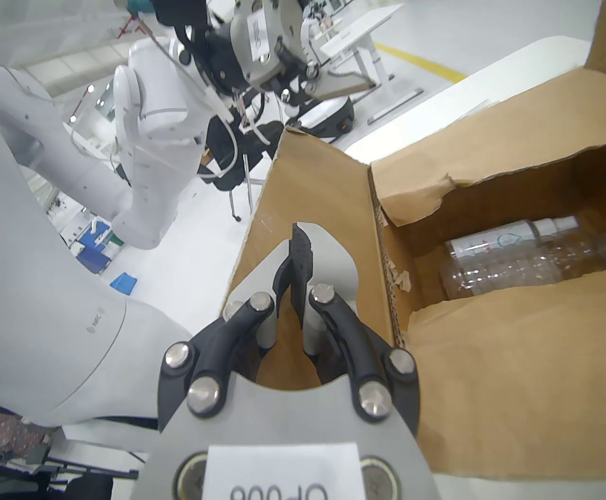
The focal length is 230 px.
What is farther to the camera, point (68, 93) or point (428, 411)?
point (68, 93)

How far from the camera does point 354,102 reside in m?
2.367

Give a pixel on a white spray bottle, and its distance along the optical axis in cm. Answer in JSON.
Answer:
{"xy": [502, 236], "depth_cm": 24.7}

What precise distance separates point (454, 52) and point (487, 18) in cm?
58.5

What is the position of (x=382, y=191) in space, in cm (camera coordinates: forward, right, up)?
(24.4, 9.5, 5.5)

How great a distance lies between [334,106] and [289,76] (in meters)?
2.027

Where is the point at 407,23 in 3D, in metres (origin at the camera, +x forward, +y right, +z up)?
(2.918, 1.601, 3.076)

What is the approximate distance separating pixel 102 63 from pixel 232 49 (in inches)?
276.12

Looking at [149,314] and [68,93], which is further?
[68,93]

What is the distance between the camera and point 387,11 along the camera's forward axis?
149.4 centimetres

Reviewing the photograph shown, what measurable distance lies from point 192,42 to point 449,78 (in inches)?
85.41

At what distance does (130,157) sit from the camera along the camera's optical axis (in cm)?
30.2

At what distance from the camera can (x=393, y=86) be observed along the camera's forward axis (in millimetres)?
2075

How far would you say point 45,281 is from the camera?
0.898 feet

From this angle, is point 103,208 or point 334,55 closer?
point 103,208

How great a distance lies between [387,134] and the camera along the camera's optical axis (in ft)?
2.026

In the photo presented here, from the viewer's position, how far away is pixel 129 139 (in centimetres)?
27.6

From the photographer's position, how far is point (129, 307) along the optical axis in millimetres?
380
